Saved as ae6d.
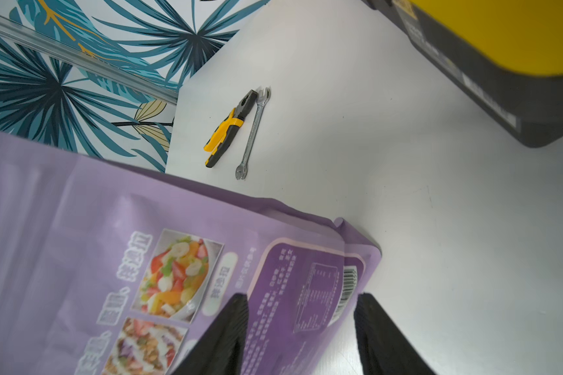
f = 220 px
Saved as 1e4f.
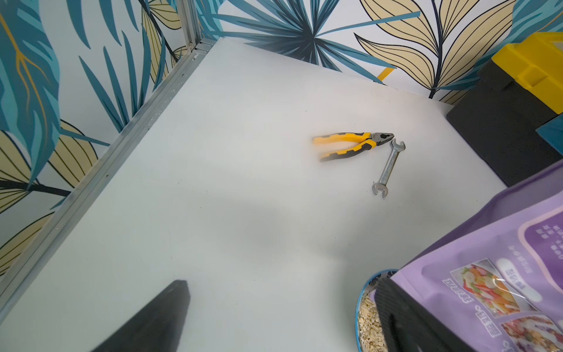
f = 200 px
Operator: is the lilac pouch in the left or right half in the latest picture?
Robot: right
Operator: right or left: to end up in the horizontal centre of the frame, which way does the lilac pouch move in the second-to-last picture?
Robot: right
